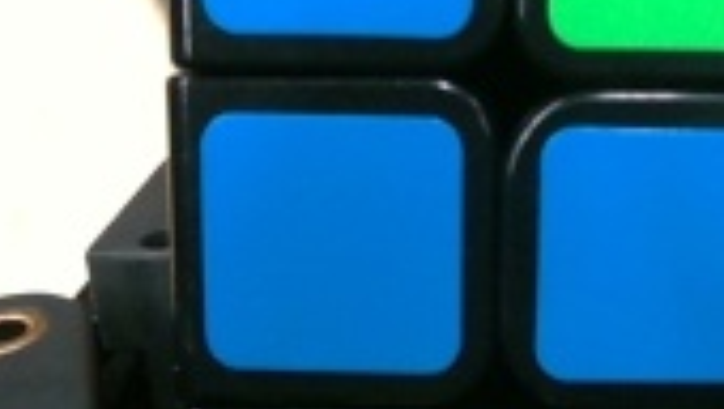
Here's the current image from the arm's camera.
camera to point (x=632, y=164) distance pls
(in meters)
0.062 m

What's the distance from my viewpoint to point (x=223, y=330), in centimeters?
6.9 cm

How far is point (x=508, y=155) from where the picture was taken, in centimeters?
6.4 cm

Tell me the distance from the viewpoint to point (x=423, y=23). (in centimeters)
6.3 cm

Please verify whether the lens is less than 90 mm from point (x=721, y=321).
yes

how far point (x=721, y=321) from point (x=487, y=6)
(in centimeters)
2.8 cm

